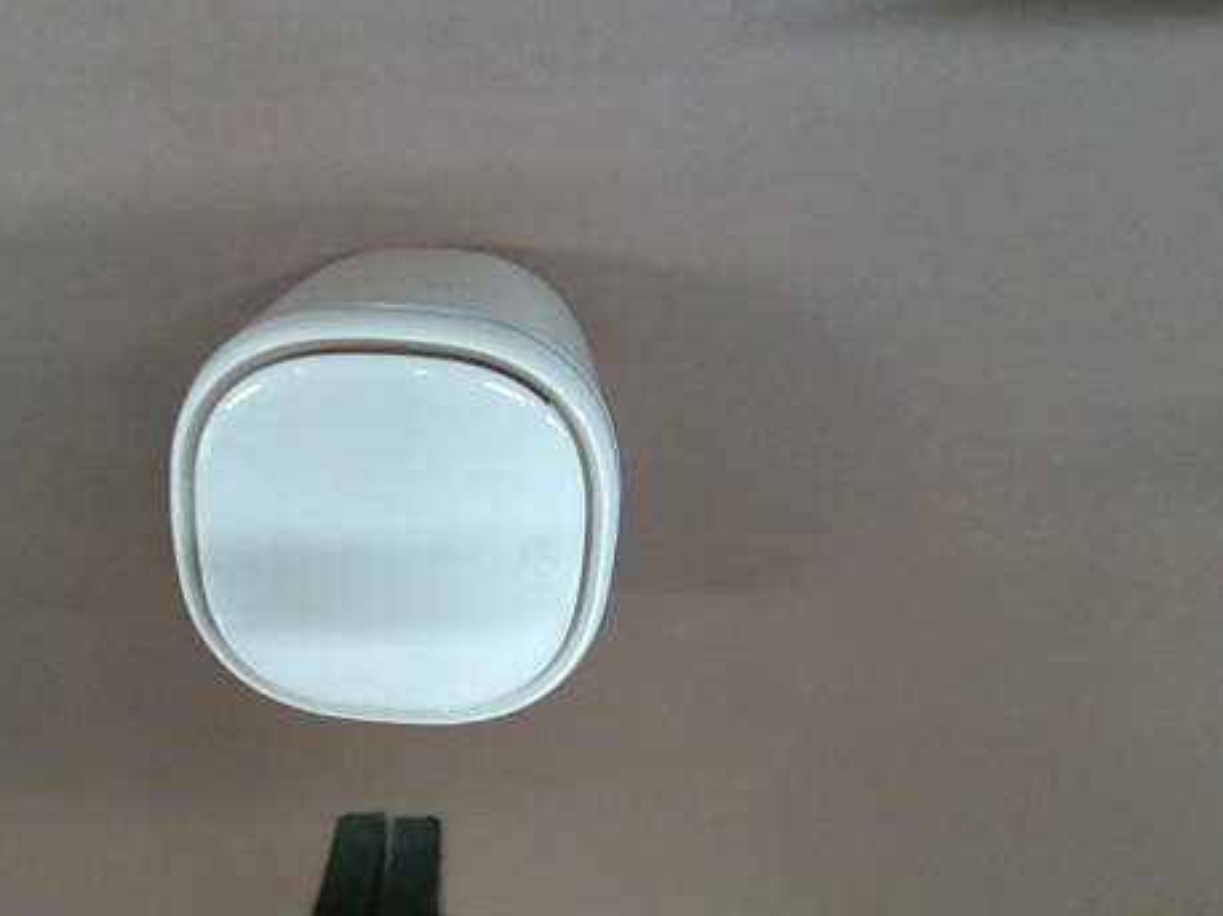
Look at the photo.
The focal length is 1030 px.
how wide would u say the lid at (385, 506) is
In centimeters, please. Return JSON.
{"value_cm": 11.6}
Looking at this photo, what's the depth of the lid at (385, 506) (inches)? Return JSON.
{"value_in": 11.7}
